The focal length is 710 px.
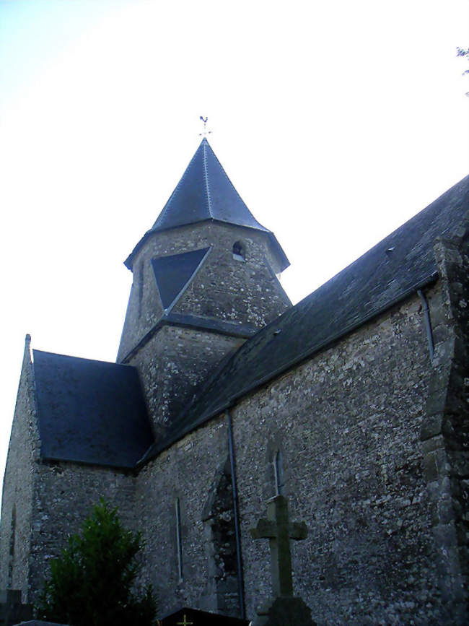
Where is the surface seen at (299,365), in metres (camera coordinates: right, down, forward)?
(1.26, 1.02, 13.63)

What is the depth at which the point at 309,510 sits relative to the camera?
493 inches

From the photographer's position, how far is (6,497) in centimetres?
2208

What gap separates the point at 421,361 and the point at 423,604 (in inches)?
136

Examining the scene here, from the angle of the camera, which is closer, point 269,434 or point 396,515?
point 396,515

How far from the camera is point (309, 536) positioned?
40.8ft

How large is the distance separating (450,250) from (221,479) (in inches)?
281

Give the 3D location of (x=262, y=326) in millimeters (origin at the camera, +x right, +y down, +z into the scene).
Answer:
(911, 450, 23172)

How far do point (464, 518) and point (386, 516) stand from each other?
73.7 inches

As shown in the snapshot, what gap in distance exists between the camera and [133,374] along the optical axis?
23750 mm

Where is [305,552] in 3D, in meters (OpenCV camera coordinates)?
(1.25, 4.23, 12.46)

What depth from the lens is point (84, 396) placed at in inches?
868

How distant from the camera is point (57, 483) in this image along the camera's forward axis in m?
18.8

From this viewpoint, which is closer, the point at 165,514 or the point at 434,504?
the point at 434,504

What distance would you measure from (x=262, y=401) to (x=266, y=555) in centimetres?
305

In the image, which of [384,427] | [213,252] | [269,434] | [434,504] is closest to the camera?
[434,504]

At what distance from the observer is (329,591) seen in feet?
38.2

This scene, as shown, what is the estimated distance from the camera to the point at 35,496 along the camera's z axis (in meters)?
18.5

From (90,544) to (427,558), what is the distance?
647 centimetres

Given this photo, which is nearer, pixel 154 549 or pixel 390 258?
pixel 390 258

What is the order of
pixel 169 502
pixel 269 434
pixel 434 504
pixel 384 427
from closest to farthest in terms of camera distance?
pixel 434 504 → pixel 384 427 → pixel 269 434 → pixel 169 502

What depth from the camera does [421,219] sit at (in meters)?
15.4

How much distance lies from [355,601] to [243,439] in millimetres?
4762
